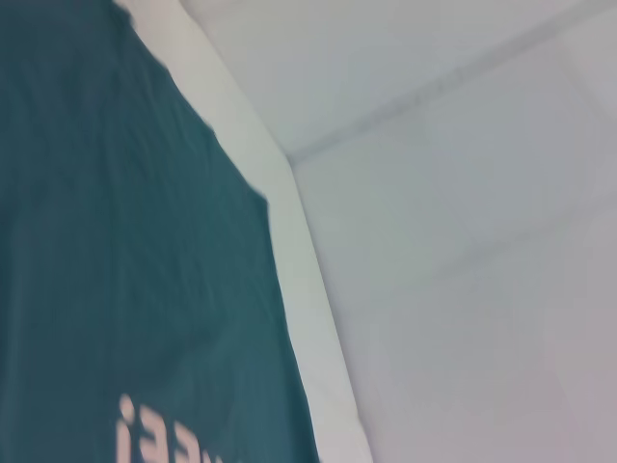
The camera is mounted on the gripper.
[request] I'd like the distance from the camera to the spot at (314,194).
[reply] around 124.1 centimetres
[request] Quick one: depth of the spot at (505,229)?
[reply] around 103.7 centimetres
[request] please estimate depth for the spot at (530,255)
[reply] around 100.1 centimetres
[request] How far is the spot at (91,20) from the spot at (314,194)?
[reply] around 72.6 centimetres
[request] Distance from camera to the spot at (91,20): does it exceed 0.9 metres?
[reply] no
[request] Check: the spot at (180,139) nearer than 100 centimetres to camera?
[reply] yes
